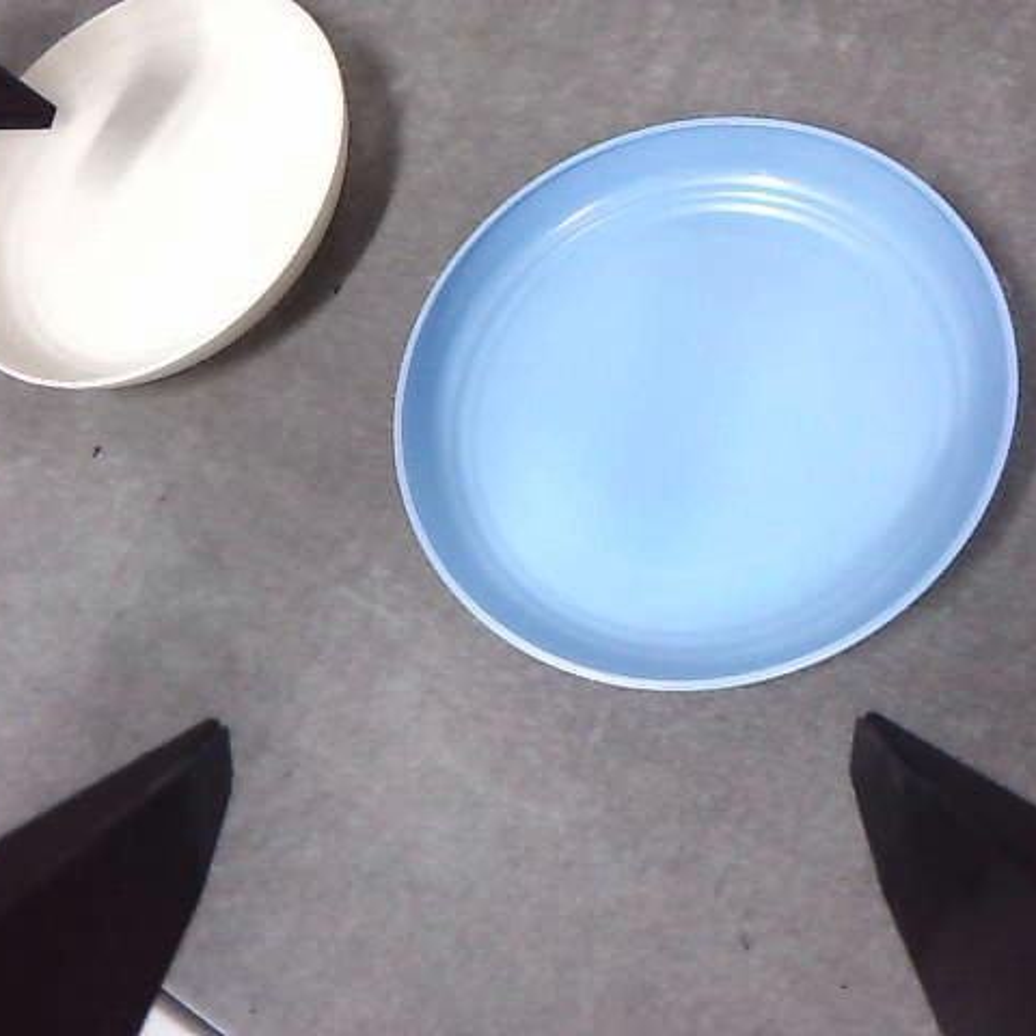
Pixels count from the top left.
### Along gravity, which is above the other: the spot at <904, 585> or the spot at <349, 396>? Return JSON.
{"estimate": "spot at <904, 585>"}

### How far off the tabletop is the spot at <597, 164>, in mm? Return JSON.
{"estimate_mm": 24}

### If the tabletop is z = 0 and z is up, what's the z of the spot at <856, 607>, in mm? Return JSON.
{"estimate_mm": 16}

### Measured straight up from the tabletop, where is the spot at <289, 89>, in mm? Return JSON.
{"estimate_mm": 17}

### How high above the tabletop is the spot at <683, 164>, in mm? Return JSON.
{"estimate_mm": 17}

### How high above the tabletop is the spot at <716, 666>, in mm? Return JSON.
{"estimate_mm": 15}

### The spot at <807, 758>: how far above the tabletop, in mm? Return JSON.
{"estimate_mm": 0}

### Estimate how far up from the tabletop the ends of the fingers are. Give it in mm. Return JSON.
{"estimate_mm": 191}

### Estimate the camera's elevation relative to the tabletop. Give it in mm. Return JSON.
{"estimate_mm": 313}

